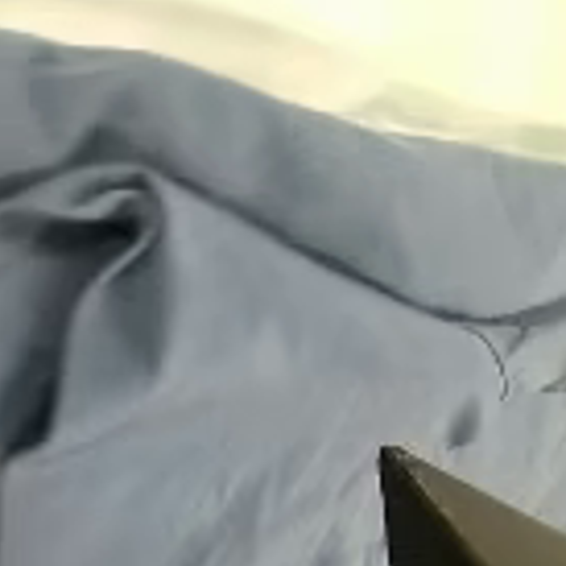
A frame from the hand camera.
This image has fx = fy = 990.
depth offset the surface at x=283, y=411 relative to the surface at x=204, y=258: 4.5 centimetres.
the surface at x=237, y=97 observed depth: 25.4 centimetres.
depth excess of the surface at x=473, y=316 over the surface at x=373, y=266: 5.0 centimetres.
d(the surface at x=283, y=411, the surface at x=460, y=448): 11.0 centimetres.
depth reading for the surface at x=10, y=270: 22.5 centimetres.
the surface at x=460, y=448 distance from viewpoint: 39.0 centimetres.
direct distance the surface at x=204, y=258–the surface at x=373, y=266: 7.2 centimetres.
the surface at x=473, y=316 to the surface at x=10, y=270 dist: 19.3 centimetres.
